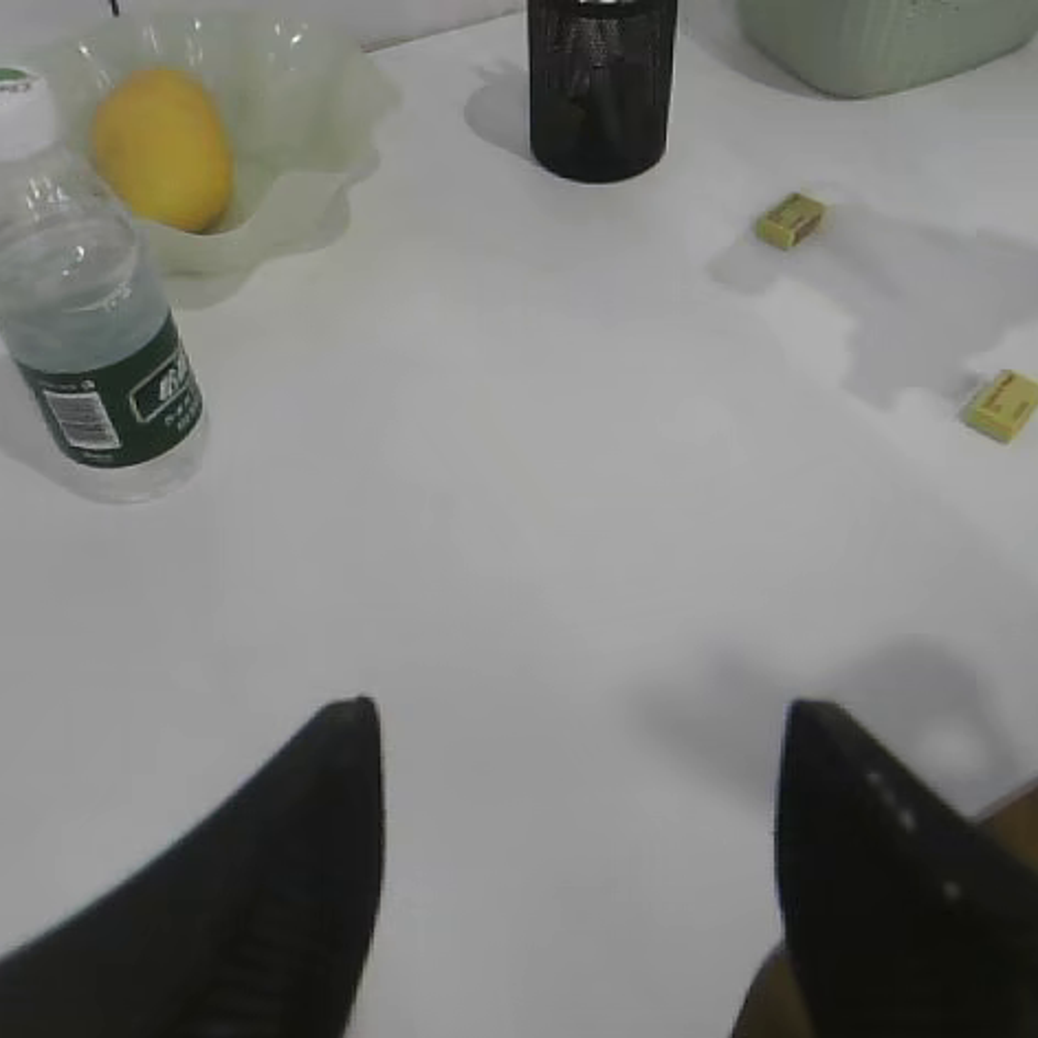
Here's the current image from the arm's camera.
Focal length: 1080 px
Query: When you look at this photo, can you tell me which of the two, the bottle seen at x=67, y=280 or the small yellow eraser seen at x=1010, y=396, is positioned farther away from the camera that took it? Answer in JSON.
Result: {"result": "small yellow eraser"}
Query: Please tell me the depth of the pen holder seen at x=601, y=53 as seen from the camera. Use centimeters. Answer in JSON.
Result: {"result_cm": 54.1}
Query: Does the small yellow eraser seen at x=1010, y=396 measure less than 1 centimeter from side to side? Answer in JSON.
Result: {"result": false}
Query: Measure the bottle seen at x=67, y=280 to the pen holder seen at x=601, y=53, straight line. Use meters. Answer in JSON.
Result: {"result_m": 0.292}
